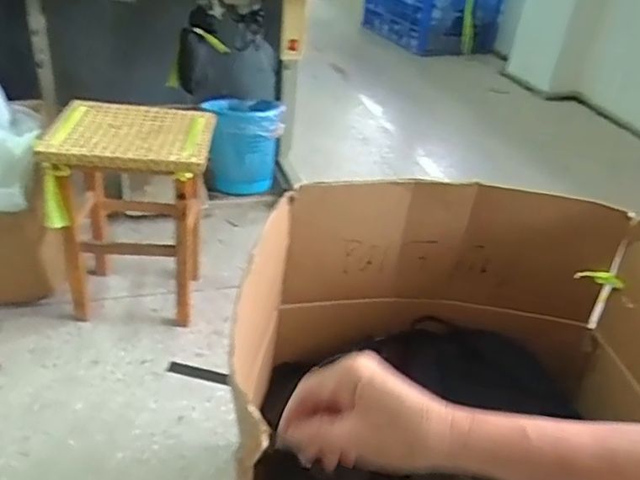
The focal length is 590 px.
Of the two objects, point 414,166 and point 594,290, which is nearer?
point 594,290

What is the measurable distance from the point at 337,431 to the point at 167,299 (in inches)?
51.61

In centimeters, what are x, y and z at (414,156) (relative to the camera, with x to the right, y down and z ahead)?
(43.4, -38.4, 268.7)

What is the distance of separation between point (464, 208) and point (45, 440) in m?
0.965

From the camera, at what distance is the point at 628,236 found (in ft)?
3.131

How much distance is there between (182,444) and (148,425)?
0.297ft

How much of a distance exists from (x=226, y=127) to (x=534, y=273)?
123.1cm

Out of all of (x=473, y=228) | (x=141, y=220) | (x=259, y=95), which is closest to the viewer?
(x=473, y=228)

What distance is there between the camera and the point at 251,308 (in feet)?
3.343

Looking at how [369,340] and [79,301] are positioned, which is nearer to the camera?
[369,340]

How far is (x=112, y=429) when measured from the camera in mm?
1243

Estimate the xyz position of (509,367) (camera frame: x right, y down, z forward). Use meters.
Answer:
(0.361, 0.244, 1.120)

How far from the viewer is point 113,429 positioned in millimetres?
1243

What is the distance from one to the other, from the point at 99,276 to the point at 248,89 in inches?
31.90

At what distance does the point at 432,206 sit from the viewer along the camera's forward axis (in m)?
1.006

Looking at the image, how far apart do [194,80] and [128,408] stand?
1012mm

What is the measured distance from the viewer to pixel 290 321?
3.574 feet

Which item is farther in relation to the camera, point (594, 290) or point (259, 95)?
point (259, 95)

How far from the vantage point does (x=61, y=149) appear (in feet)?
4.067

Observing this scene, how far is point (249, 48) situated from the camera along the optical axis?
2.107 meters

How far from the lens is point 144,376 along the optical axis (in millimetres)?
1370

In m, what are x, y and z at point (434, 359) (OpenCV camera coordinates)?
(0.221, 0.229, 1.127)

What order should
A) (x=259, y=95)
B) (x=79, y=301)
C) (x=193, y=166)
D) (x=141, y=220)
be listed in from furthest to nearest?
(x=259, y=95) → (x=141, y=220) → (x=79, y=301) → (x=193, y=166)
